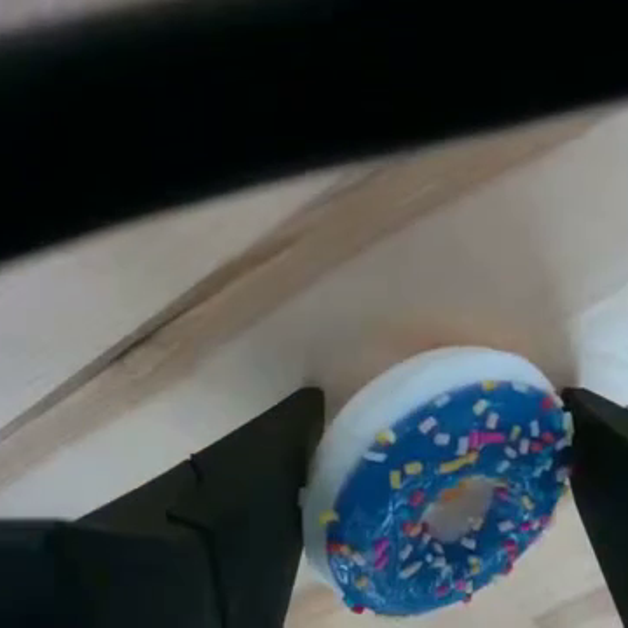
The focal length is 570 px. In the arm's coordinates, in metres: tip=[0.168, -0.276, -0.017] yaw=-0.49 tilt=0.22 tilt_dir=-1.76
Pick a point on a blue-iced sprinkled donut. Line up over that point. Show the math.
Blue-iced sprinkled donut: pixel (440, 489)
Where the gripper would land: (446, 420)
Offset right in the picture: about -0.005 m
Offset up in the picture: about 0.007 m, ignoring height (the point only appears below the landing spot because of the viewpoint)
Picture right, in the arm's axes = (cos(yaw), sin(yaw)) = (cos(-0.49), sin(-0.49)) = (0.882, -0.471)
Picture up, in the arm's axes = (-sin(yaw), cos(yaw)) = (0.471, 0.882)
Move = offset right * picture right + offset up * picture up = -0.005 * (0.882, -0.471) + 0.007 * (0.471, 0.882) = (-0.001, 0.009) m
Target = tip + move = (0.168, -0.276) + (-0.001, 0.009) = (0.167, -0.267) m
Length of the move = sqrt((-0.001)^2 + 0.009^2) = 0.009 m
Already lined up (within 0.02 m)? 0.009 < 0.02, so yes
